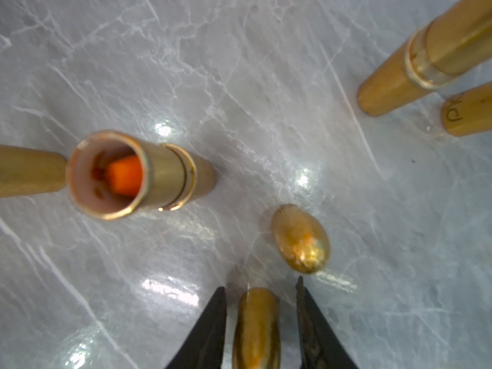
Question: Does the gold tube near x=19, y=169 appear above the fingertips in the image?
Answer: Yes

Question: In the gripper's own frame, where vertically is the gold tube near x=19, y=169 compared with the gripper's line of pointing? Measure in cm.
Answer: 5.6 centimeters up

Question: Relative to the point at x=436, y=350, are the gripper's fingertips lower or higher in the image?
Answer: Higher

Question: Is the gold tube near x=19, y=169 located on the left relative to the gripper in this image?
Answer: Yes

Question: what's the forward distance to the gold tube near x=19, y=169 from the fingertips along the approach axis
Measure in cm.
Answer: 0.8 centimeters

